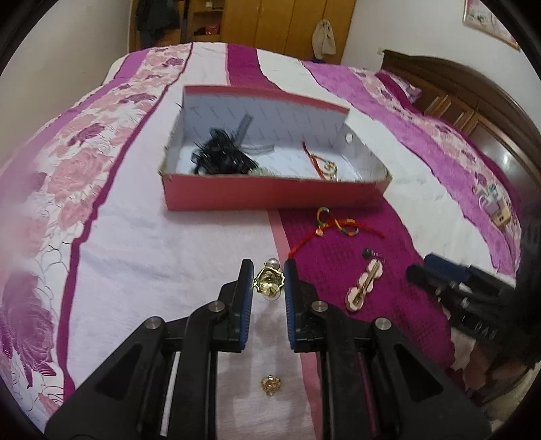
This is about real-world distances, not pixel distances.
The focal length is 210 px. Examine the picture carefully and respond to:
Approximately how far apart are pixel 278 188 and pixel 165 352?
16.3cm

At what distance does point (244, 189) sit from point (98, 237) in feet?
0.50

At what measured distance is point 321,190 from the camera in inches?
8.15

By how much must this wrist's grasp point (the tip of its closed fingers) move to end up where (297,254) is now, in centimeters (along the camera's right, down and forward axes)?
(2.8, 0.0, 5.6)

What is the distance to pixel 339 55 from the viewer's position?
2.02 meters

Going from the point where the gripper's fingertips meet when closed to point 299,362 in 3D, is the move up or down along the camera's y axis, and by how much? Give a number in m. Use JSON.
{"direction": "down", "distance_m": 0.073}

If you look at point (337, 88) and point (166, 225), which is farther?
point (337, 88)

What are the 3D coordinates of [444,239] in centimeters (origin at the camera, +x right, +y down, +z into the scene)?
(28.0, 3.7, 23.8)

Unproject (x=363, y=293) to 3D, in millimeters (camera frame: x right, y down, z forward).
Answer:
(86, 69, 161)

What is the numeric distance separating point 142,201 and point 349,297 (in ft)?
0.72

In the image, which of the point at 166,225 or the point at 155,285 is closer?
the point at 155,285

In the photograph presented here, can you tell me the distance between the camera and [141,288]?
13.5 centimetres

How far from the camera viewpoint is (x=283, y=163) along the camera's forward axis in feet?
0.93

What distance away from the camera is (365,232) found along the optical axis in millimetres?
220

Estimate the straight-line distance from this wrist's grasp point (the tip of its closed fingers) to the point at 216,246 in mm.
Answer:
65

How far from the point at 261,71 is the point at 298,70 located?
9.04 inches

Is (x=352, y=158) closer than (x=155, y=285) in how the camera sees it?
No

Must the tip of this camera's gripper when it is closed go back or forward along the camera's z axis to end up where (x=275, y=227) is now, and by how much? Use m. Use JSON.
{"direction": "forward", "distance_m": 0.073}

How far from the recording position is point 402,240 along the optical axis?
22.1 centimetres

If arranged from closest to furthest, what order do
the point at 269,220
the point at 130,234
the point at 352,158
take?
the point at 130,234, the point at 269,220, the point at 352,158

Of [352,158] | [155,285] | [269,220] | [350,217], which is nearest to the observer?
[155,285]

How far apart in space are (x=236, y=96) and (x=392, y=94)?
1.44 metres

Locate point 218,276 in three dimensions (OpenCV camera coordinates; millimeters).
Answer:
(-39, 49, 159)

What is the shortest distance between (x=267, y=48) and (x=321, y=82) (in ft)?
5.48

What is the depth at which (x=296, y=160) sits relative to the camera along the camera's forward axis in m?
0.30

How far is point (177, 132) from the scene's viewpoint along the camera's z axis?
22.8 cm

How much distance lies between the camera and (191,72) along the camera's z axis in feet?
2.19
